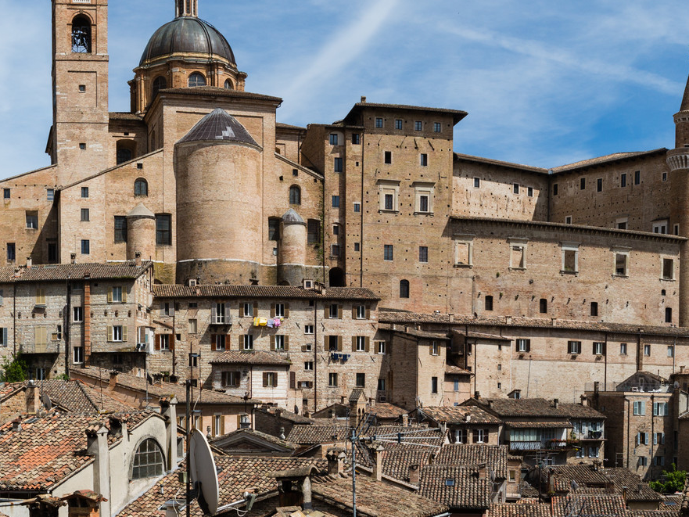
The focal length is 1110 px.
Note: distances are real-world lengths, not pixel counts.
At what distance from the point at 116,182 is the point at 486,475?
4960cm

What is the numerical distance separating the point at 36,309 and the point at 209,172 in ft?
58.8

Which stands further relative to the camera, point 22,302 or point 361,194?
point 361,194

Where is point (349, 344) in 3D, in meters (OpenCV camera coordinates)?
(0.26, 5.09, 65.33)

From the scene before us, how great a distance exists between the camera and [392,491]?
23107mm

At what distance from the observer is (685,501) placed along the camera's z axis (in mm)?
26258

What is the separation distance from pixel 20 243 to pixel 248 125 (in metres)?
18.0

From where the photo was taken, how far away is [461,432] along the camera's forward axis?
54.3m

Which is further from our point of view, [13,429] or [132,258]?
[132,258]

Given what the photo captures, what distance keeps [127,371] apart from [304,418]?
11.3 meters

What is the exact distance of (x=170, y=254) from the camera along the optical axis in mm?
74052

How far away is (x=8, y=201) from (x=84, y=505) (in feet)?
210

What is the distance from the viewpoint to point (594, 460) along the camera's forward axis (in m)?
55.9

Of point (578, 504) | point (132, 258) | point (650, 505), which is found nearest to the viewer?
point (578, 504)

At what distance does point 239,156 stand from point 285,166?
19.3ft

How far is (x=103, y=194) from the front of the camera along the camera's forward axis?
73.5 m

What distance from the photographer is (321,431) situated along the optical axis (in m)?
41.9

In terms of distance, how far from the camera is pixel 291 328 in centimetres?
6443

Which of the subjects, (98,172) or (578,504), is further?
(98,172)

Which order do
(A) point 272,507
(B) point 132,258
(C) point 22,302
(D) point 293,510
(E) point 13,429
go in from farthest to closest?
(B) point 132,258, (C) point 22,302, (E) point 13,429, (A) point 272,507, (D) point 293,510

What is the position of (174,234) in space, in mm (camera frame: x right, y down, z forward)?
(-11532, -1637, 74337)

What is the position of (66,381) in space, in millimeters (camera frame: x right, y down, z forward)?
(-10503, 4639, 41376)

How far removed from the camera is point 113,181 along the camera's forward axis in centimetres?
7403
